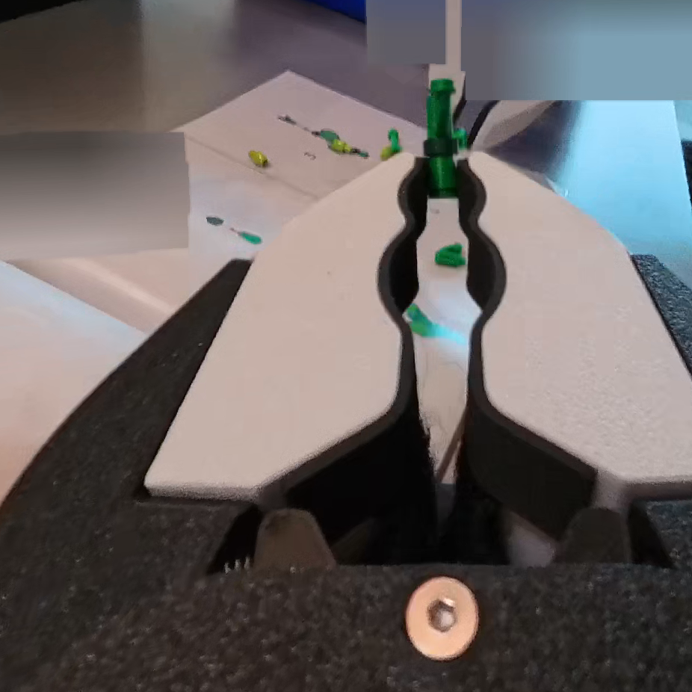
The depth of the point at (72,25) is 32.2cm.
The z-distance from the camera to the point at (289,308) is 9.0cm.
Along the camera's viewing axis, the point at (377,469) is 7.7cm out.
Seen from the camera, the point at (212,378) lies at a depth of 8.3cm.
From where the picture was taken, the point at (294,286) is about 9.3cm away.
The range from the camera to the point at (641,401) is 7.1cm.
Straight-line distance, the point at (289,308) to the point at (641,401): 4.9cm.
